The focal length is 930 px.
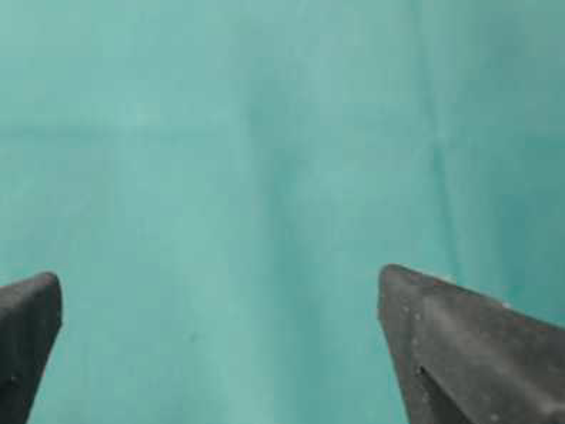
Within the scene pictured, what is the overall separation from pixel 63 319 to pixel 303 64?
0.183 metres

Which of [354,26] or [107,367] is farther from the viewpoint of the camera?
[354,26]

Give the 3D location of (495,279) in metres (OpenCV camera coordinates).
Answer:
(0.100, 0.032, 0.445)

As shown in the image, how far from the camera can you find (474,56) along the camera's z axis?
50.1 centimetres

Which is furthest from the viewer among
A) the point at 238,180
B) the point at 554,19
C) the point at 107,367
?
the point at 554,19

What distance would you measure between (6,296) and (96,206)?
0.298 meters

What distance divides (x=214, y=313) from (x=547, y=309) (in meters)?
0.156

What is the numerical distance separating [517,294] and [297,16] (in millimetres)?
183

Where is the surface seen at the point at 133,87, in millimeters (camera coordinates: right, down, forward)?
(-74, -62, 463)

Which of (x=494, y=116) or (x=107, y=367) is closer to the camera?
(x=107, y=367)

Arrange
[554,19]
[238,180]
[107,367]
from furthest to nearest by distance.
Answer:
[554,19] → [238,180] → [107,367]

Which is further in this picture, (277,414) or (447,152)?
(447,152)

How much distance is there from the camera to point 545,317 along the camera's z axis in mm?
440

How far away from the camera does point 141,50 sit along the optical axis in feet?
1.556

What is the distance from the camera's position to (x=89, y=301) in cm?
40.5

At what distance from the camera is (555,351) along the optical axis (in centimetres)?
11.2

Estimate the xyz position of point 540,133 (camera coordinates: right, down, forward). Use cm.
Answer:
(13.0, -4.0, 48.4)

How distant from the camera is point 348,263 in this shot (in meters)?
0.436

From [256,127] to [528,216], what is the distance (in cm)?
14.0

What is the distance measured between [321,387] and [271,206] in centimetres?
9.1

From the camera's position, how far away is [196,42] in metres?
0.482

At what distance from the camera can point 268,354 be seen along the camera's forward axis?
0.409 metres

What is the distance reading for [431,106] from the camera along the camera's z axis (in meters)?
0.484
